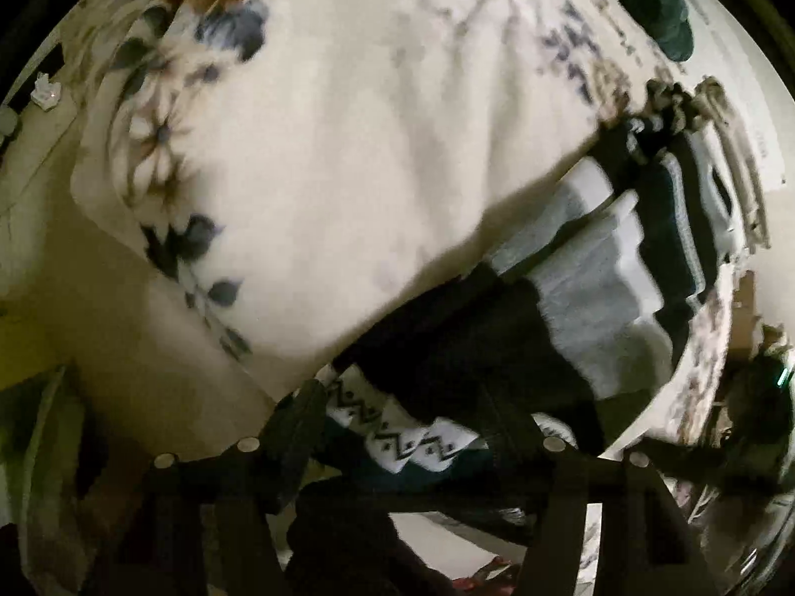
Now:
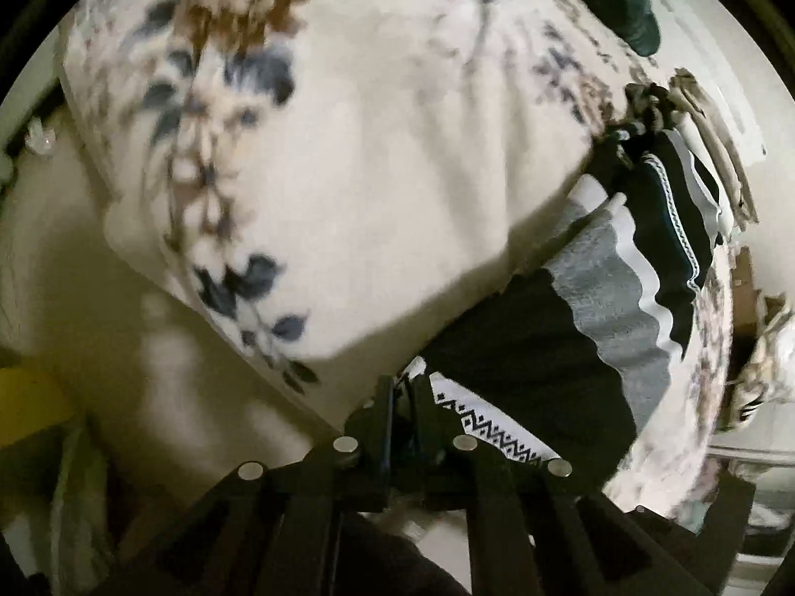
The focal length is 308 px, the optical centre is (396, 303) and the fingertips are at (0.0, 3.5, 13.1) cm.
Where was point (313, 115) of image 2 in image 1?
[278, 72]
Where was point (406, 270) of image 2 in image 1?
[357, 243]
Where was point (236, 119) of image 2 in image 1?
[198, 76]
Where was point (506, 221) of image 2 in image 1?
[482, 197]
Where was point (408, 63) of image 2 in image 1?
[393, 20]
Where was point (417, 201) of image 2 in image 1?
[379, 167]
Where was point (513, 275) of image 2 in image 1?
[483, 258]
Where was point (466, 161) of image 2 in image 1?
[443, 127]
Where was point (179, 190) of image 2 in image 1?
[134, 148]
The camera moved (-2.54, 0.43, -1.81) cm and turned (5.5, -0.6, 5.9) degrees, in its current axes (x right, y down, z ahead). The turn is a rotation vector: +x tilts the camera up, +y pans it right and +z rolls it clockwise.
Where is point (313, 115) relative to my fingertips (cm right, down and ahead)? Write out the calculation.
In image 1: (278, 72)
Lens distortion: too large to triangulate
Estimated depth ≈ 14.8 cm
Right of the camera ≈ -4.8 cm
Down from the camera ≈ -10.8 cm
Offset = (right, down, depth) - fingertips = (-4.8, -10.8, 14.8) - (0.0, 3.5, 13.1) = (-4.8, -14.3, 1.7) cm
Between the fingers? no
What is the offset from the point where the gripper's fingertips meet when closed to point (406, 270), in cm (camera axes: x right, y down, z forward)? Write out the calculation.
In image 1: (357, 243)
Lens distortion: small
With the camera's turn undone = (357, 243) rotated by (-5.5, 0.6, -5.9) degrees = (356, 277)
Parallax in x = 356 - 406 = -50 px
Pixels from centre = 356 - 396 = -40 px
Depth = (focal length × move right - pixels from centre × move ahead) / parallax = (308 × (-2.54) - (-40) × (-1.81)) / (-50) = (-782.32 - 72.4) / (-50) = -854.72 / (-50) = 17.1 cm
Right of the camera = (x - centre x) × depth / focal length = (406 - 396) × 17.1 / 308 = 0.6 cm
Down from the camera = (y - centre y) × depth / focal length = (270 - 303) × 17.1 / 308 = -1.8 cm
Offset = (right, down, depth) - fingertips = (0.6, -1.8, 17.1) - (0.0, 3.5, 13.1) = (0.6, -5.3, 4.0) cm
Between the fingers? no
